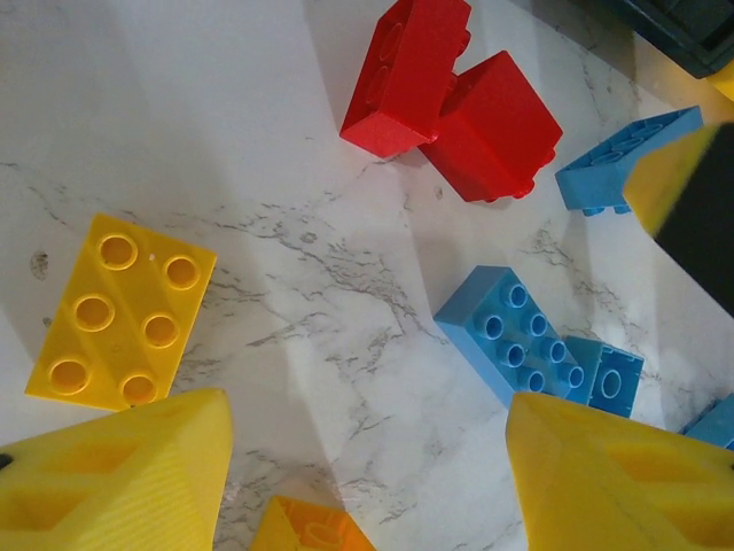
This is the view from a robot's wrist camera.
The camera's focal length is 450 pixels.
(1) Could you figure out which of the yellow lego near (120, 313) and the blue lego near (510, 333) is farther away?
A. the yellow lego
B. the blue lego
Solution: B. the blue lego
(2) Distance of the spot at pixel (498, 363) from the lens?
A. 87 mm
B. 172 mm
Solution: B. 172 mm
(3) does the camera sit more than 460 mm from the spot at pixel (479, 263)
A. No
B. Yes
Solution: A. No
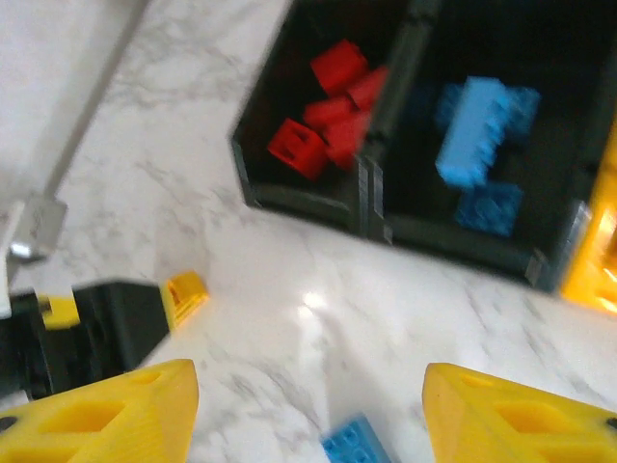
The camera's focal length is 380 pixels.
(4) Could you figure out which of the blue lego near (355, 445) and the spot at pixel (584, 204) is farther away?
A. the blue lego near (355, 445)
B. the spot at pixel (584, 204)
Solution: A. the blue lego near (355, 445)
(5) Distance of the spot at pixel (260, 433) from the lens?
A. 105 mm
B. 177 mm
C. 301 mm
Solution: C. 301 mm
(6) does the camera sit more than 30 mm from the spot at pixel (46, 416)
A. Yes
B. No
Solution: A. Yes
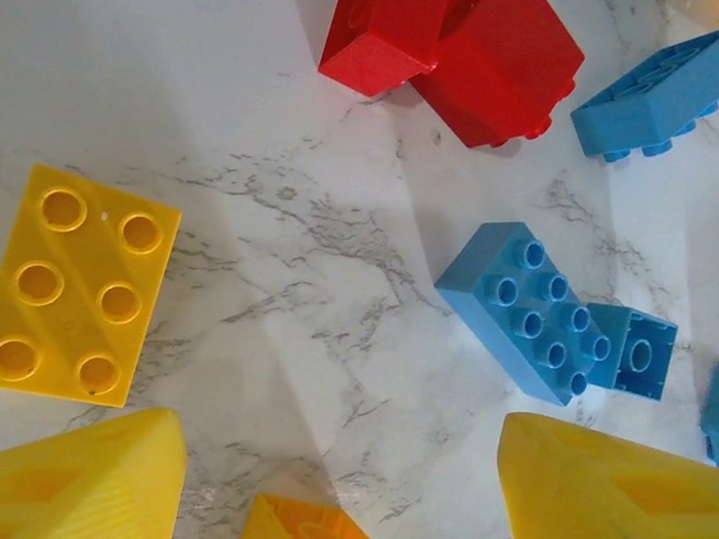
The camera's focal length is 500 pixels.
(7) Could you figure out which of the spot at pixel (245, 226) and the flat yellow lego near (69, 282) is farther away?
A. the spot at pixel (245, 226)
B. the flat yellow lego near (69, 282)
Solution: A. the spot at pixel (245, 226)
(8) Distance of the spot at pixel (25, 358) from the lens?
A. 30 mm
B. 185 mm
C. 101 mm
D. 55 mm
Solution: C. 101 mm
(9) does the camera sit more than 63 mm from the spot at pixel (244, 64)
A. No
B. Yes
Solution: B. Yes
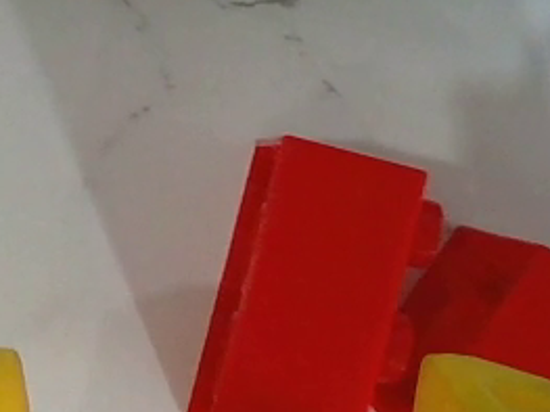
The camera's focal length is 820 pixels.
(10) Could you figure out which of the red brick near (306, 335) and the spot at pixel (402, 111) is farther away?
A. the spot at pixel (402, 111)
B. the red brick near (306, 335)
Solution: A. the spot at pixel (402, 111)
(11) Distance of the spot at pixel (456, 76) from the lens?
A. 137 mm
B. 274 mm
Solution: A. 137 mm
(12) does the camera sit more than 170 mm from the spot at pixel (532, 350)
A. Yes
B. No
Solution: B. No
